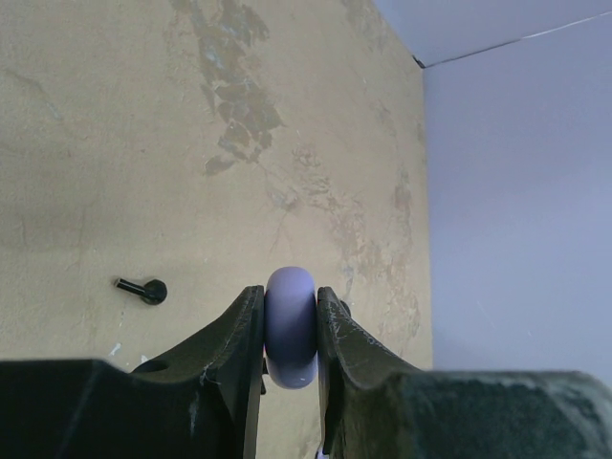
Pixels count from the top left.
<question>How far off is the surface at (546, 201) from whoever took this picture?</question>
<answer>26.7 in</answer>
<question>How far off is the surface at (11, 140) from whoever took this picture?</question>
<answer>7.3 in</answer>
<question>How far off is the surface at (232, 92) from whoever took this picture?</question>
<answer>12.5 in</answer>
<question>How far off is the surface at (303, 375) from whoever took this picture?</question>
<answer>5.4 in</answer>
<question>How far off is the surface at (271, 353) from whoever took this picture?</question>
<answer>5.2 in</answer>
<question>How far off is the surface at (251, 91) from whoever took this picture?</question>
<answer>13.3 in</answer>
